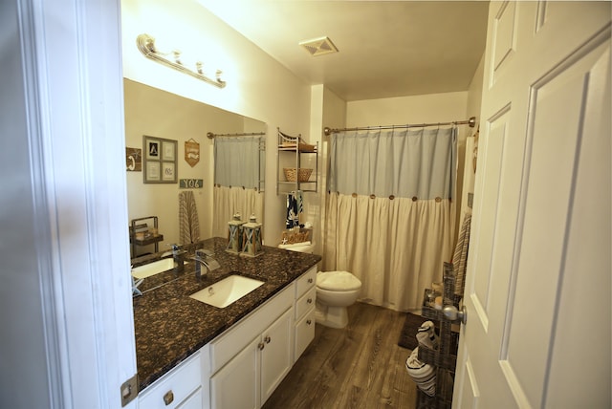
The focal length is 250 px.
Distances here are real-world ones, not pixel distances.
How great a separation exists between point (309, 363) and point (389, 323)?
100 cm

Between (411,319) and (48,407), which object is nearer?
(48,407)

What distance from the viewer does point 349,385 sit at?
5.73 feet

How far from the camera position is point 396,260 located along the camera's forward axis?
8.96ft

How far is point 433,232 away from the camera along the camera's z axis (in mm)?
2555

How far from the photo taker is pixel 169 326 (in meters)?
0.99

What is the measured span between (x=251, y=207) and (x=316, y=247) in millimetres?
1210

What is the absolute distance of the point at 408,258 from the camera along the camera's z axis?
2701 mm

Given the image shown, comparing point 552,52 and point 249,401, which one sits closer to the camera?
point 552,52

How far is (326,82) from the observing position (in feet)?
8.89

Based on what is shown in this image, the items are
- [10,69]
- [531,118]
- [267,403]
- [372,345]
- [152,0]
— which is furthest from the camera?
[372,345]

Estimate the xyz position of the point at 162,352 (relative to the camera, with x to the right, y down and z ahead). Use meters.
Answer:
(-0.49, 0.50, 0.85)

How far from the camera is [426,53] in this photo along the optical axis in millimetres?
2041

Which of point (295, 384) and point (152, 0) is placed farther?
point (295, 384)

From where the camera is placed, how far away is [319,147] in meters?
2.86

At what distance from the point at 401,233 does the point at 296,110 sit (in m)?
1.70

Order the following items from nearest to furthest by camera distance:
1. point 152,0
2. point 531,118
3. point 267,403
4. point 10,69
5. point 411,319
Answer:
point 10,69 < point 531,118 < point 152,0 < point 267,403 < point 411,319

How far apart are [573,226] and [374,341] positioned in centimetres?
223

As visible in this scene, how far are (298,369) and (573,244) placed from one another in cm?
196

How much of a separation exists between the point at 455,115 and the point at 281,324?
2941mm

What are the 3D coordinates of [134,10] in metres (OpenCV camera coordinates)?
(-0.80, -0.90, 1.16)

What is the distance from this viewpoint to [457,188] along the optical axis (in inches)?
104

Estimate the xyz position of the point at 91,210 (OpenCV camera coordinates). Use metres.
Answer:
(-0.38, 0.01, 0.45)
